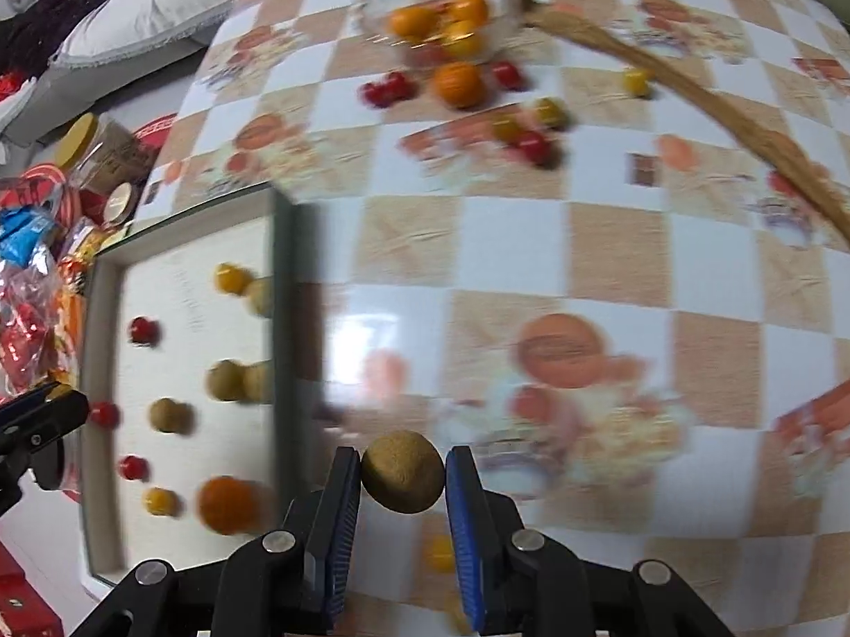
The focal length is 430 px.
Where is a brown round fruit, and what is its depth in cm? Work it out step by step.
Pixel: (401, 470)
Edges: (372, 441), (434, 503)
Apparent size = √((434 - 372)² + (503 - 441)²) = 88 px
True size ≈ 2.7 cm
Distance from the camera = focal length · true size / apparent size = 430 · 2.7 / 88 = 13.2 cm
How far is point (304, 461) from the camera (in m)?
0.257
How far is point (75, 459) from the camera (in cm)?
40.4
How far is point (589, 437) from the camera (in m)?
0.212
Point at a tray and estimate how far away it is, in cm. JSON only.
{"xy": [103, 324], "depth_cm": 32.2}
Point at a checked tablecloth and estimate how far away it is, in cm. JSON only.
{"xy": [619, 242], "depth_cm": 22.4}
